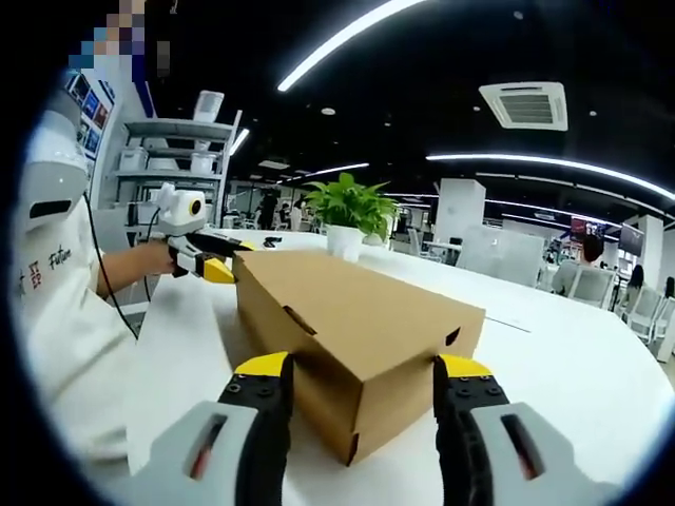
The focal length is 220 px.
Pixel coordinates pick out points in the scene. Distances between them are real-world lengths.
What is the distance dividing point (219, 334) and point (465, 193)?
5482 millimetres

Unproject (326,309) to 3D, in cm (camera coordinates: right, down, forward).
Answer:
(-2.0, 3.6, 15.1)

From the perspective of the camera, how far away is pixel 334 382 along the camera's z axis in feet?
0.324

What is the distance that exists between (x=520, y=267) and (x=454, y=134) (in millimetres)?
2914

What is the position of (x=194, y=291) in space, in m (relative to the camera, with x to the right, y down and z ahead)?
(-0.301, 0.064, 0.332)

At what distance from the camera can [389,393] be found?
99mm

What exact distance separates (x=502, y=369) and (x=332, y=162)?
5.342m

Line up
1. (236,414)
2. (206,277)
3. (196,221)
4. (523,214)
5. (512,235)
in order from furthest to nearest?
(523,214), (512,235), (196,221), (206,277), (236,414)

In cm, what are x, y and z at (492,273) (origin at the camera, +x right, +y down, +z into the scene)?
(68.4, 8.3, 96.4)

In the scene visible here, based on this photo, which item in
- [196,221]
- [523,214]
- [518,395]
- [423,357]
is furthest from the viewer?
[523,214]

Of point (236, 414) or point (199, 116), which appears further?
point (199, 116)

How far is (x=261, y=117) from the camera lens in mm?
3061

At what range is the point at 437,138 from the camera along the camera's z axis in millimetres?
3170

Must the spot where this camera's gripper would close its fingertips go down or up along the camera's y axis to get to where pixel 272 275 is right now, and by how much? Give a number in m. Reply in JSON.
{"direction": "up", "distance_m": 0.037}

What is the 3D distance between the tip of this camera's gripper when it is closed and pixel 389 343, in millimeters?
17

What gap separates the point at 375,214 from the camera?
84.1 centimetres

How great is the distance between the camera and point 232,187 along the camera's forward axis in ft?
15.859

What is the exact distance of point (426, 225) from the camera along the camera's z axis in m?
5.041

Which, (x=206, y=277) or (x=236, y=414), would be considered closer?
(x=236, y=414)

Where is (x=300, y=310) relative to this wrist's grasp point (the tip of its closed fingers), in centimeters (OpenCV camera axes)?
(-4.9, -1.9, 1.6)

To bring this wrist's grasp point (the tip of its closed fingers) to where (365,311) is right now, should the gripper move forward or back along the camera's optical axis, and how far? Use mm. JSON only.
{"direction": "forward", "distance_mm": 26}

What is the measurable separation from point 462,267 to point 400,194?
434.0 centimetres

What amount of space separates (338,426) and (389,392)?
0.039 metres

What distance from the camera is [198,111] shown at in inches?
58.95

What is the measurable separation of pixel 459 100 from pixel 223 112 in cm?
355.2

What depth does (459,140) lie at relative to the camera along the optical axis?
2.999m
